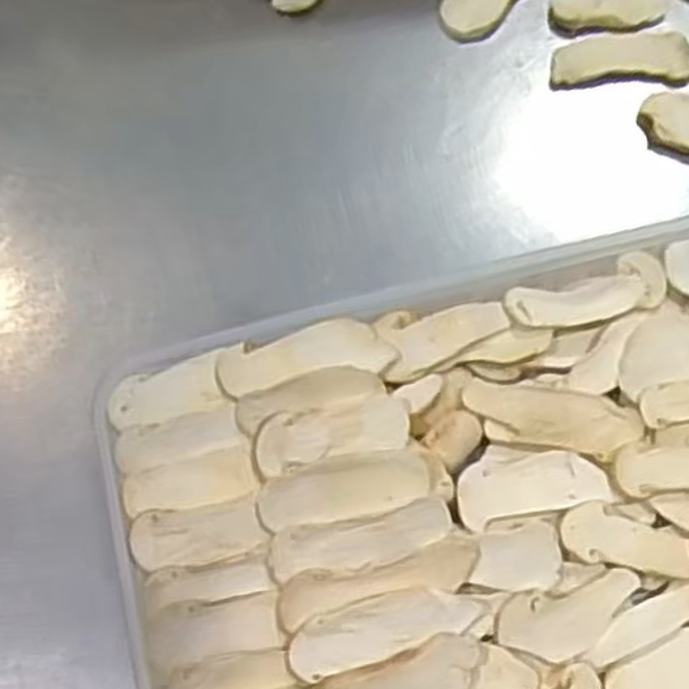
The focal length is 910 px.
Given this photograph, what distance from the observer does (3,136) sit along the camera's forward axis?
0.36 meters

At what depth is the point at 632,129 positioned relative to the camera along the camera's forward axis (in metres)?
0.34

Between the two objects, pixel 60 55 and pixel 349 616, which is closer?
pixel 349 616

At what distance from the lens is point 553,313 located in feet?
0.97

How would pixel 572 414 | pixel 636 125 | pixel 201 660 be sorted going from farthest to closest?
pixel 636 125
pixel 572 414
pixel 201 660

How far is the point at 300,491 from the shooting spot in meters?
0.27

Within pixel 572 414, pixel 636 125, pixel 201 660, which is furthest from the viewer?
pixel 636 125

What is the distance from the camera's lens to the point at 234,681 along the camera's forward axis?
0.26 metres

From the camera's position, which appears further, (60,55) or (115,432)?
(60,55)

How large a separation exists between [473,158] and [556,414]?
114 mm

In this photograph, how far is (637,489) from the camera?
0.28 m

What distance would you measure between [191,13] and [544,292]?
185 mm

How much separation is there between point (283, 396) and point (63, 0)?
200 millimetres

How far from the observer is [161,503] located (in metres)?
0.28

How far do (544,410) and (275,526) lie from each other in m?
0.09

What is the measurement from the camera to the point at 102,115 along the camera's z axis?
14.16 inches

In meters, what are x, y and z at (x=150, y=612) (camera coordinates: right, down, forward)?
(-0.056, 0.078, 0.264)

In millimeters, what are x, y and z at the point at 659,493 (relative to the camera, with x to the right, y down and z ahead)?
(99, 47, 274)

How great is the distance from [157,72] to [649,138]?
19.0 cm

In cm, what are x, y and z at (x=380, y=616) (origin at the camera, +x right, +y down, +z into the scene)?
(1.0, 8.0, 26.2)

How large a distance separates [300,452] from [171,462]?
0.129 feet

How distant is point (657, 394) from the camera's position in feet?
0.94

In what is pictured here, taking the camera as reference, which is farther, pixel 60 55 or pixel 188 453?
pixel 60 55
